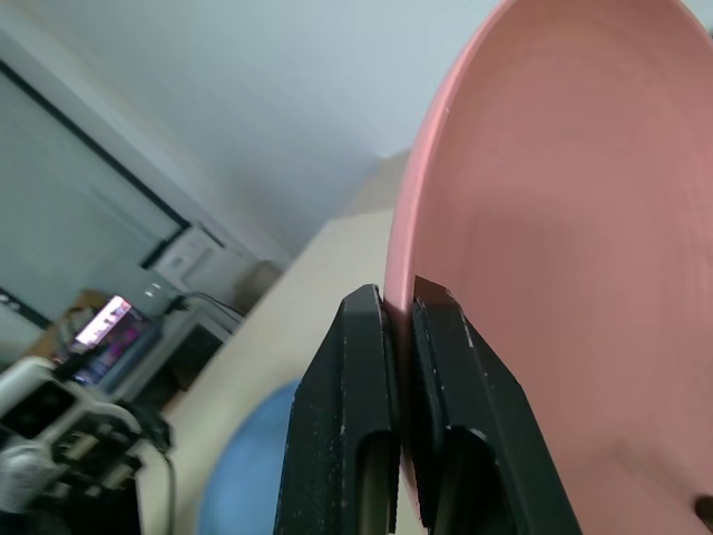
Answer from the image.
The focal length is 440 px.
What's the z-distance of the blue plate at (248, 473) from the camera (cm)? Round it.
The camera is 48 cm from the blue plate at (248, 473).

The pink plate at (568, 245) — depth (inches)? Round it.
Its depth is about 6 in.

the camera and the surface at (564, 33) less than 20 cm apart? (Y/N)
Y

